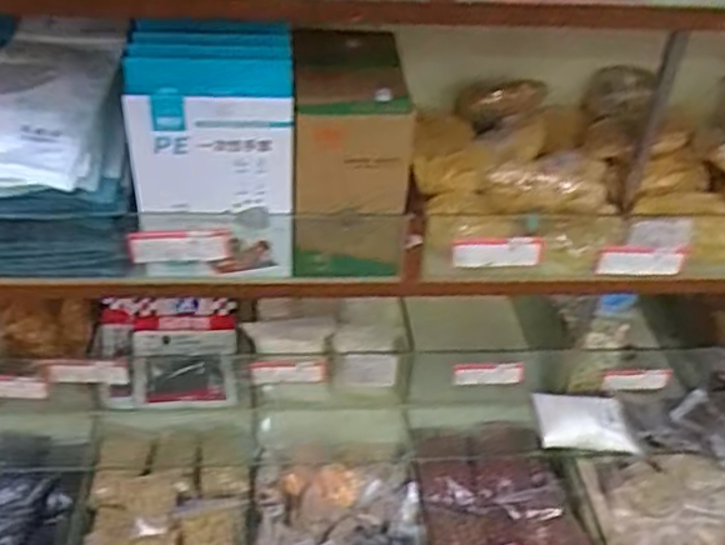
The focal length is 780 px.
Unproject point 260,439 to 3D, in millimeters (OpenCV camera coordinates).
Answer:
(-135, 220, 1026)

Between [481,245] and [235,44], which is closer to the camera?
[235,44]

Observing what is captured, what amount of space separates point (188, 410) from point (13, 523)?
0.236 m

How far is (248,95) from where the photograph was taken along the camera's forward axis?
0.650 meters

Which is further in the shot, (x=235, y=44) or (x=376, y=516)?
(x=376, y=516)

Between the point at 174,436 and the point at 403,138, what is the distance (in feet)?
1.818

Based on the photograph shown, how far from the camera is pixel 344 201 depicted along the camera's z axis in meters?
0.711

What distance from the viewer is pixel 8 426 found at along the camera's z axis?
97.5 centimetres

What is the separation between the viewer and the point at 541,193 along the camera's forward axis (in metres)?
0.724

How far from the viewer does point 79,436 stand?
3.294 feet

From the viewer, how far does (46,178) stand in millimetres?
663

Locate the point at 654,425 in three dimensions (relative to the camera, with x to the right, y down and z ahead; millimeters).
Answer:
(356, 187, 946)

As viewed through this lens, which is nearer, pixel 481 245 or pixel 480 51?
pixel 481 245

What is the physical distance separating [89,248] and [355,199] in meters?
0.255

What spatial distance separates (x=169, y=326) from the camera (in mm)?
1009

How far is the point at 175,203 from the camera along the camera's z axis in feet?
2.316

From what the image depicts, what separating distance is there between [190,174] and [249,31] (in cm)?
13.4

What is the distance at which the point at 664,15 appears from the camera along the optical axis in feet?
2.001

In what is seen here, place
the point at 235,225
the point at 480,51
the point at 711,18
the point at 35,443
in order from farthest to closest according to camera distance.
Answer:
the point at 35,443 → the point at 480,51 → the point at 235,225 → the point at 711,18

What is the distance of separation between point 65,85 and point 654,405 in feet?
2.491

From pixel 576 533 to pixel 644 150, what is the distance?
444 mm

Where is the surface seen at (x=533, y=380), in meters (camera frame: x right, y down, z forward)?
(0.218, 0.138, 0.994)

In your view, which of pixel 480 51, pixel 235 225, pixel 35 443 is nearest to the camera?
pixel 235 225
